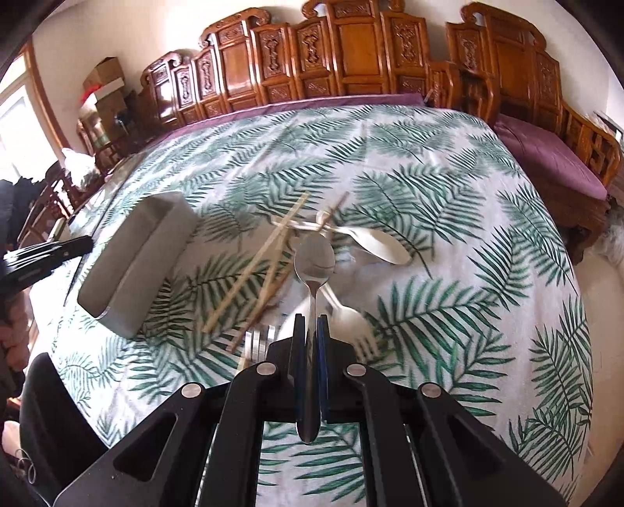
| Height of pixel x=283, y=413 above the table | 4 inches |
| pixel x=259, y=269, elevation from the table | 0 inches |
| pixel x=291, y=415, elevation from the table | 4 inches |
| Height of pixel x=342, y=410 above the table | 4 inches |
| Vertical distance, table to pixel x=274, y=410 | 4 inches |
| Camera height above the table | 7 inches |
